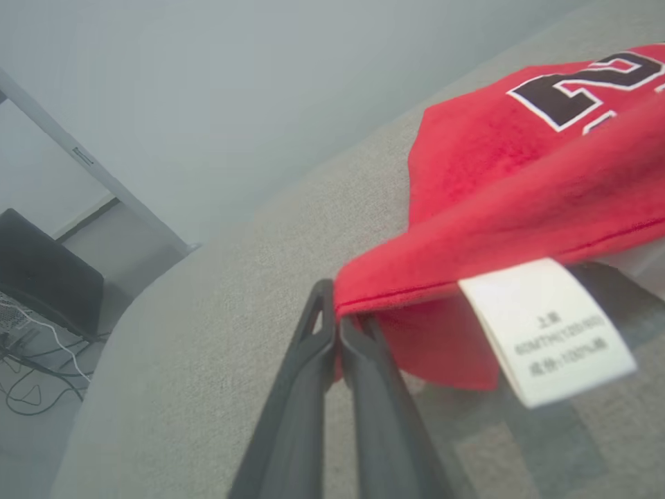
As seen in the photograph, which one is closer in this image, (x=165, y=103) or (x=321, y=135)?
(x=165, y=103)

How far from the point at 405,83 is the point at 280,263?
1.533ft

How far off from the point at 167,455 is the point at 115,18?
52.4cm

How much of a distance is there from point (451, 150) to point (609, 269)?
0.097 metres

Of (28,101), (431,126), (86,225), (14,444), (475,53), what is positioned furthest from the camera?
(86,225)

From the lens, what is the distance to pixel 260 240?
32.3cm

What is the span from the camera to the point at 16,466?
1.083 meters

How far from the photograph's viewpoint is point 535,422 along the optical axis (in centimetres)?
12.7

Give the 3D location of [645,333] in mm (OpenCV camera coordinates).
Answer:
(120, 32, 125)

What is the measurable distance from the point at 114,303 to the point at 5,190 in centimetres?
140.2

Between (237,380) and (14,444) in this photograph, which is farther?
(14,444)

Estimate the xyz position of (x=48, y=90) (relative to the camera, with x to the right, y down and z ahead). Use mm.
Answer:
(-396, -221, 463)

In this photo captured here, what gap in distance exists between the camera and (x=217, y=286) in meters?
0.310

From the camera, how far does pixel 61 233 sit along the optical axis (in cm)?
220.1

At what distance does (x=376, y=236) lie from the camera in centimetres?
23.7

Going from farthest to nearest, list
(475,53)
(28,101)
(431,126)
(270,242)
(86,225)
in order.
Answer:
(86,225) → (475,53) → (28,101) → (270,242) → (431,126)

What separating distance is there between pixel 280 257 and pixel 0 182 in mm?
2644

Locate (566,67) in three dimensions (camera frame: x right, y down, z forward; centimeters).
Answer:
(14.4, -11.2, 20.0)

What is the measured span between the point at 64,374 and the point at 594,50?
1603 millimetres

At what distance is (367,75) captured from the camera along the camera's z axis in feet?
1.857

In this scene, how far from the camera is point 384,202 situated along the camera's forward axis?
0.257 metres

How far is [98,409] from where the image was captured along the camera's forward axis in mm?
285
